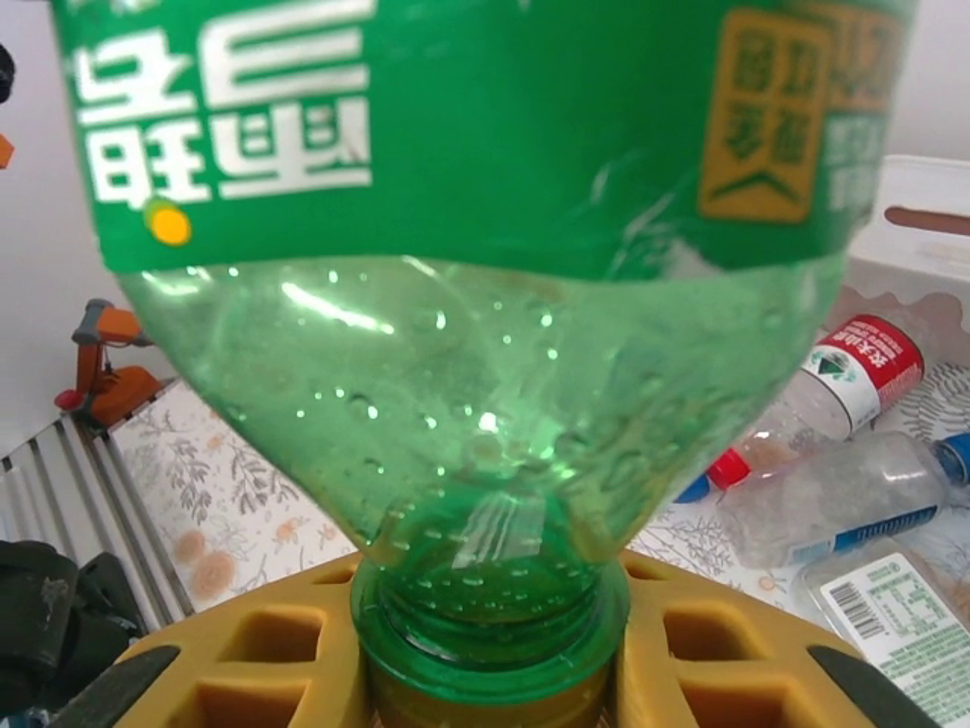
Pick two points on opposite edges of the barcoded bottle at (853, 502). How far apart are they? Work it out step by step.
Physical size ≈ 5.8 cm
Edge pixels: (835, 446), (866, 540)
Size in pixels = √((866 − 835)² + (540 − 446)²) = 99 px
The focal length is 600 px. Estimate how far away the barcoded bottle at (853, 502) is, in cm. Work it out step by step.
Distance = focal length × physical size / size in pixels = 600 × 5.8 / 99 = 35.2 cm
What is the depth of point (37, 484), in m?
0.598
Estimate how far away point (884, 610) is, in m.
0.322
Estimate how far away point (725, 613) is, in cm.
6.9
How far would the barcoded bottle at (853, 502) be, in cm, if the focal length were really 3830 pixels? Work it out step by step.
Distance = focal length × physical size / size in pixels = 3830 × 5.8 / 99 = 224.4 cm
